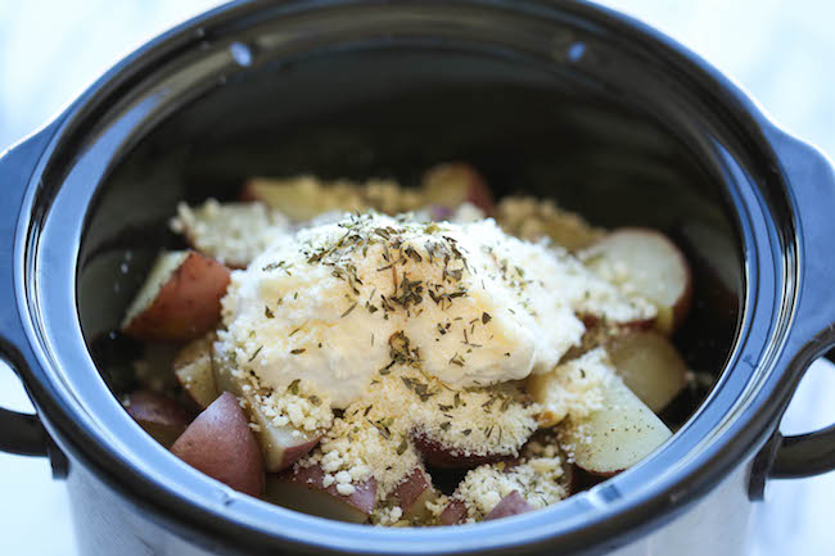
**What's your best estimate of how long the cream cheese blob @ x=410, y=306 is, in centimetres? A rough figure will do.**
About 16 cm.

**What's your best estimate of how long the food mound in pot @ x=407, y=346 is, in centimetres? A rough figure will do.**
About 22 cm.

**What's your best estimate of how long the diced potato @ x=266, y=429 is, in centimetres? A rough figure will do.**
About 5 cm.

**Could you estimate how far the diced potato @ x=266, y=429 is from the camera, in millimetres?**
Somewhere near 575 mm.

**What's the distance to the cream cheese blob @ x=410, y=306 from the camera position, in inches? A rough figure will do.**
Roughly 23 in.

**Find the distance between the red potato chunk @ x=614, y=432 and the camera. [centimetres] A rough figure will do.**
60 cm from the camera.

